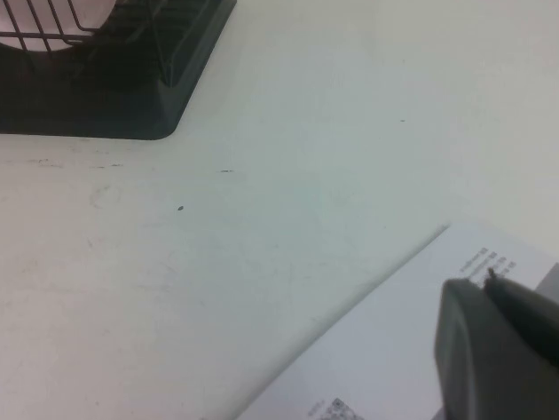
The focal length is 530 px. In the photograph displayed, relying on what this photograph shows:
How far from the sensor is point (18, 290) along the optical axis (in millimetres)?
291

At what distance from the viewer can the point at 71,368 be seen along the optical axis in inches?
9.96

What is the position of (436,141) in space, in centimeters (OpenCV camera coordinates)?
(10.9, -4.8, 37.8)

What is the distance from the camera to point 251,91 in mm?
449

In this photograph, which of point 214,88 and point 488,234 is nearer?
point 488,234

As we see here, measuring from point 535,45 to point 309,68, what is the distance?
201 millimetres

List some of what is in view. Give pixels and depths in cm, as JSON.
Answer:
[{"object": "white printed sheet", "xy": [385, 350], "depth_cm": 24.9}]

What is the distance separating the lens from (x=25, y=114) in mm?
401

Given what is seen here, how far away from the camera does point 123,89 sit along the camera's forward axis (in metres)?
0.376

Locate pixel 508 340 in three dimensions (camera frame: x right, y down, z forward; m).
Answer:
(0.036, 0.021, 0.086)

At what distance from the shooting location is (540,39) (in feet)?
1.612

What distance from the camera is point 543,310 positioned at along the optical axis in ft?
0.320

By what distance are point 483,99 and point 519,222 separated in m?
0.142

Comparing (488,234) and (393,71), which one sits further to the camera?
(393,71)

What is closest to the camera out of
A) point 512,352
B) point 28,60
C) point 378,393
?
point 512,352

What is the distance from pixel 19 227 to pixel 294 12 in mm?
373

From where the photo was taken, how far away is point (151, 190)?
1.163 feet

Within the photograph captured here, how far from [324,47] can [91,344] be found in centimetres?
35.4
